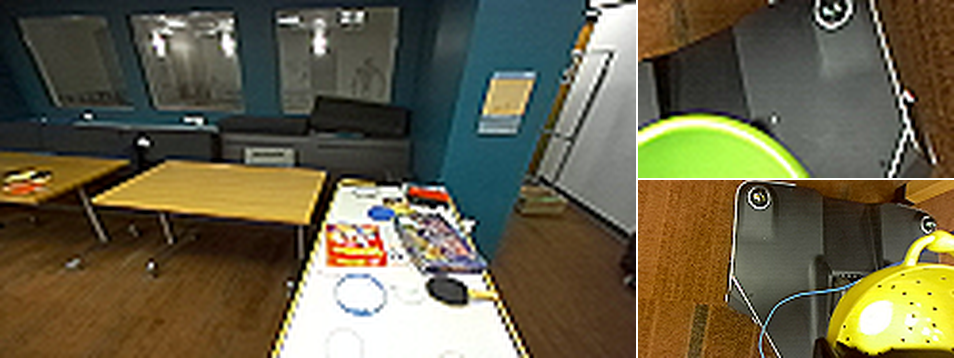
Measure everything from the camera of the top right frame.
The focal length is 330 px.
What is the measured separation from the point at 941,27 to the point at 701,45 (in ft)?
1.582

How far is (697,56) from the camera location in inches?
24.48

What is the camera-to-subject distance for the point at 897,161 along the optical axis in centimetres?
42.7

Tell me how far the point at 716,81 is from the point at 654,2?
20.32 inches

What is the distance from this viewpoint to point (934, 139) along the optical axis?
2.273ft

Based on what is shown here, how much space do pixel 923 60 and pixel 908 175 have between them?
0.329 meters

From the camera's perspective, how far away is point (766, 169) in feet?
0.561

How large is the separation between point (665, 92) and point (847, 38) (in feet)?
1.253

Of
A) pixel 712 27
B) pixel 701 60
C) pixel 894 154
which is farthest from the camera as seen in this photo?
pixel 712 27

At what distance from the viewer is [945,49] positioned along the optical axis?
27.29 inches

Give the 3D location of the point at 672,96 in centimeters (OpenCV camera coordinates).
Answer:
(-24.9, 1.5, 64.5)

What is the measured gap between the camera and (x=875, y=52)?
0.462 m

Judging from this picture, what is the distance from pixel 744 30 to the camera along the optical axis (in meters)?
0.543

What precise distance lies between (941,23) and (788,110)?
1.311ft

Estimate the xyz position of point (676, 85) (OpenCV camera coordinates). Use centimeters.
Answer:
(-24.1, -0.7, 64.5)

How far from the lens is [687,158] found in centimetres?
15.5

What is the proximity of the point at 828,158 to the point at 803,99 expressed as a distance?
9.3 cm

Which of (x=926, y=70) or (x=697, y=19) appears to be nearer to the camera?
(x=926, y=70)

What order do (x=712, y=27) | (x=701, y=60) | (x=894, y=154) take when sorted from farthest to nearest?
(x=712, y=27)
(x=701, y=60)
(x=894, y=154)

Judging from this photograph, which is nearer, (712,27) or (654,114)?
(654,114)

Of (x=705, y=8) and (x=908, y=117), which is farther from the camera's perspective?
(x=705, y=8)

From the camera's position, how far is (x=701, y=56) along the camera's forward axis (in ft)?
2.029

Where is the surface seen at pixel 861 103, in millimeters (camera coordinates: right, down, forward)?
(89, 21, 461)
